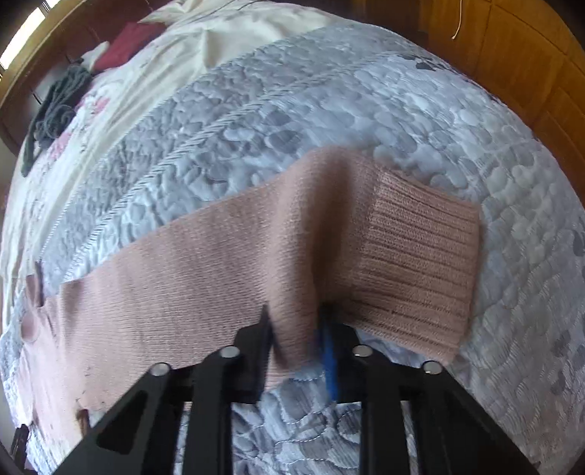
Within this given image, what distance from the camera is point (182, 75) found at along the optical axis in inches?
10.95

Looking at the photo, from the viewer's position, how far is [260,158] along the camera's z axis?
155 millimetres

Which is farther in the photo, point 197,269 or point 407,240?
point 197,269

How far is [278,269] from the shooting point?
0.346ft

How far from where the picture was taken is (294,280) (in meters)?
0.10

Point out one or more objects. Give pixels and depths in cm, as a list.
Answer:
- sleeve (219, 262): 13.3 cm

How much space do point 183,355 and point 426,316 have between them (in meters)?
0.14

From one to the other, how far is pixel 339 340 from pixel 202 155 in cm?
16.6

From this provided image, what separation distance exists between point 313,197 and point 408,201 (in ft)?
0.17

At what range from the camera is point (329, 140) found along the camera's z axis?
148mm

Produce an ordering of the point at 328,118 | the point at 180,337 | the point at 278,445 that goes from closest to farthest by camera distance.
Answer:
the point at 278,445, the point at 180,337, the point at 328,118

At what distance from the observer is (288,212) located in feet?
0.38

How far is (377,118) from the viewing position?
0.475ft

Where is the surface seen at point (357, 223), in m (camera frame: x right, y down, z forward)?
(0.034, -0.007, 0.117)

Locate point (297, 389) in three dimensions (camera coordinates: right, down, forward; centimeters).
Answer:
(0.2, 8.0, 10.4)

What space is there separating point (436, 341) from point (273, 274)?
0.09 metres

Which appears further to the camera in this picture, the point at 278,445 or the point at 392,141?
the point at 392,141

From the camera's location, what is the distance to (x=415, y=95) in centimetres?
14.5
